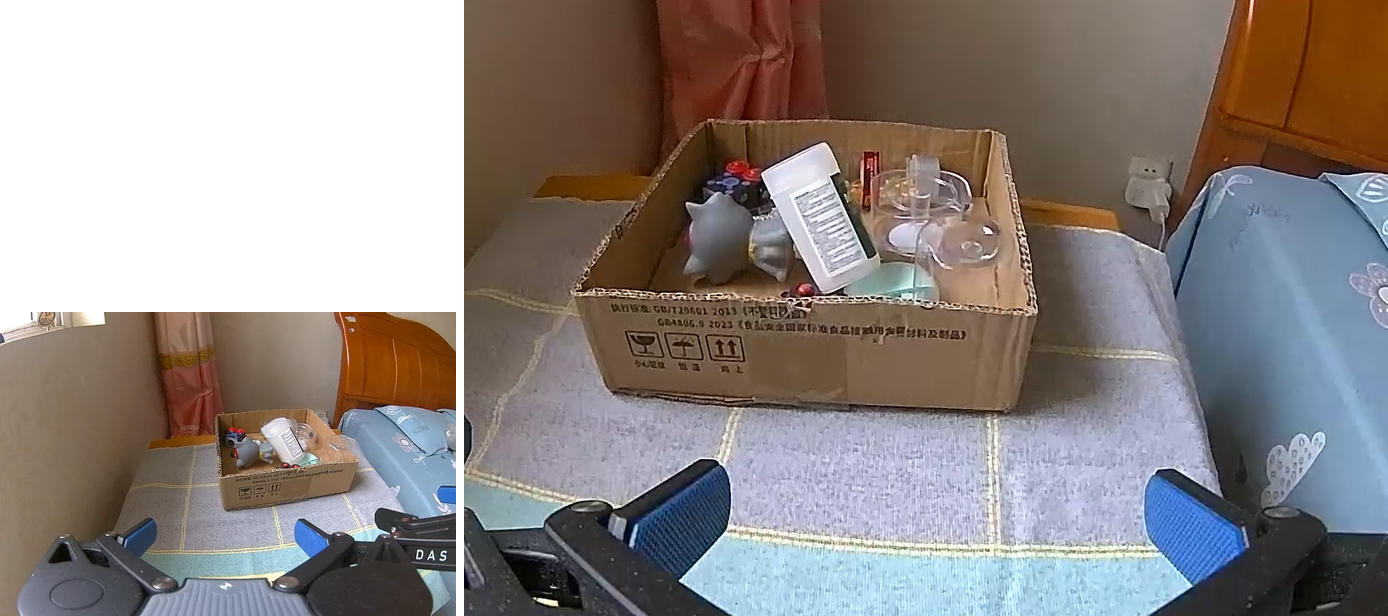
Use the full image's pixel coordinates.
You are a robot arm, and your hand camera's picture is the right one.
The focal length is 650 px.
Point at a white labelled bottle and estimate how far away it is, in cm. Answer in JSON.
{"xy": [824, 216], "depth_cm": 36.3}
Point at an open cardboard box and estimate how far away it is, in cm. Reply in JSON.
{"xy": [807, 346], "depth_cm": 33.2}
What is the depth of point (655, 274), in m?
0.42
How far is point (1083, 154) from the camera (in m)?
1.21
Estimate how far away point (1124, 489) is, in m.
0.34
